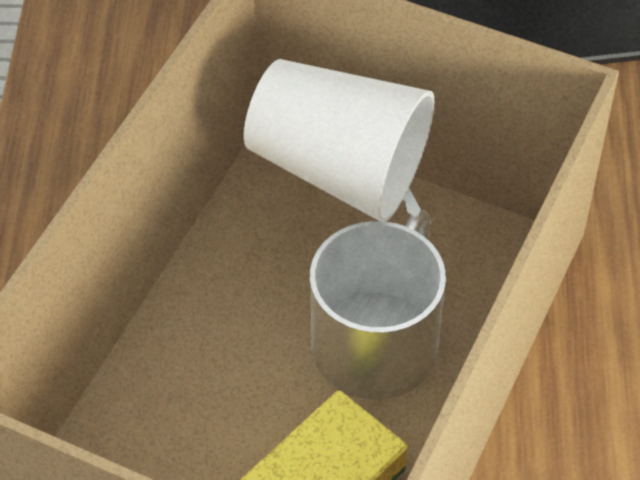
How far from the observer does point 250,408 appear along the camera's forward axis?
103.7 cm

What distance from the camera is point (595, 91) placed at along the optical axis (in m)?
1.002

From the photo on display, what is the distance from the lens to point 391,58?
1.065 metres

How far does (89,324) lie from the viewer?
1.013 meters

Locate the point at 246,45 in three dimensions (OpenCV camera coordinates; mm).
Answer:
(-51, -135, 1100)

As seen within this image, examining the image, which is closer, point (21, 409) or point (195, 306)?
point (21, 409)

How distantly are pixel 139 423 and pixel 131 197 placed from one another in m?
0.149

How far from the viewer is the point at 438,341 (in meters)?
1.040

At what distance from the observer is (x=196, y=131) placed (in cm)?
106.9

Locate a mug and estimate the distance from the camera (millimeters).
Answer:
[377, 295], 1085 millimeters

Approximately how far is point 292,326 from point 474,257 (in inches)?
5.49

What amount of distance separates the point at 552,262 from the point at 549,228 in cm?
7.5

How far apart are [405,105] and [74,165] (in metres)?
0.300

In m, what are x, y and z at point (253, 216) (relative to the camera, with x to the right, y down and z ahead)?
(-0.048, -0.017, 1.131)

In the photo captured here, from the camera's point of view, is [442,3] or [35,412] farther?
[442,3]

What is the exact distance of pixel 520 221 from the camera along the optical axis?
1.127 meters

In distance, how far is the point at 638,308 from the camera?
1086 mm

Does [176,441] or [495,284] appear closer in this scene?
[176,441]
